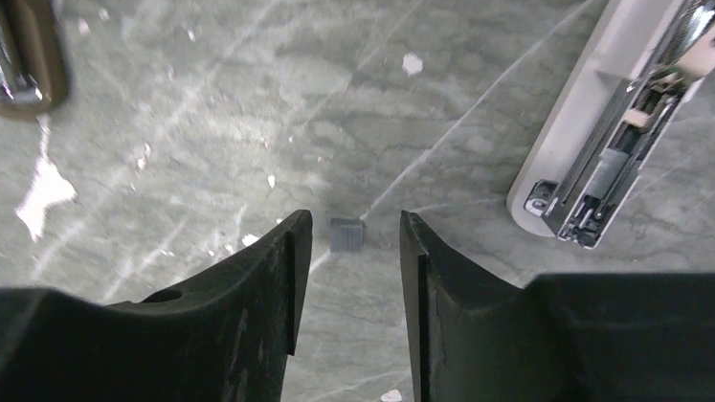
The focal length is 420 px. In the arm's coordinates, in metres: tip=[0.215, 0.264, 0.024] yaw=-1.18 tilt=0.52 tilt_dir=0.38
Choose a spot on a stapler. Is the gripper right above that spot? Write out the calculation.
Stapler: at (686, 10)
Where the gripper would land: (357, 202)
Offset right in the picture ≈ 0.091 m
Offset up in the picture ≈ 0.072 m
Picture right, in the arm's axes = (cos(yaw), sin(yaw)) = (cos(-1.18), sin(-1.18)) = (0.381, -0.925)
Picture up, in the arm's axes = (-sin(yaw), cos(yaw)) = (0.925, 0.381)
Move = offset right · picture right + offset up · picture up = 0.091 · (0.381, -0.925) + 0.072 · (0.925, 0.381) = (0.101, -0.057) m
Goal = tip + move = (0.215, 0.264) + (0.101, -0.057) = (0.316, 0.207) m
Distance to move = √(0.101² + (-0.057)²) = 0.116 m
Lined up (within 0.02 m)? 0.116 ≥ 0.02, so no
